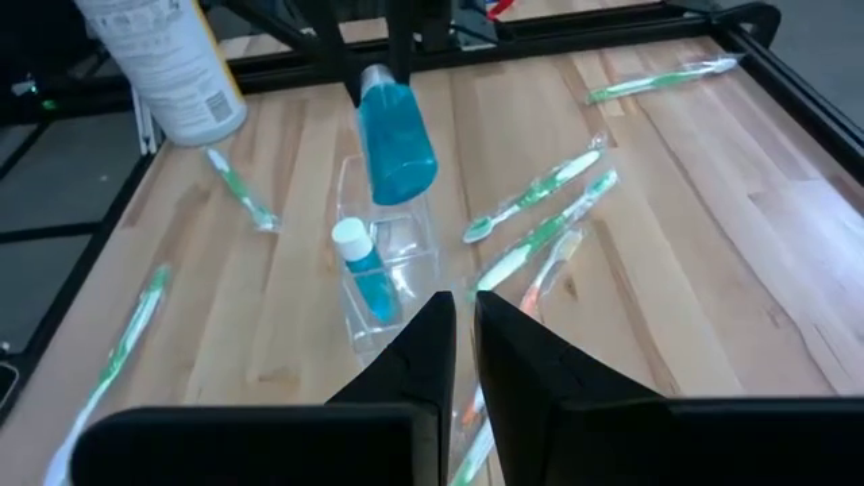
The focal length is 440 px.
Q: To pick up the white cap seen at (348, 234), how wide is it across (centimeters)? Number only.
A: 2.1
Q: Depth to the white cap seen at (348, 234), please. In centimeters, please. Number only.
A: 29.0
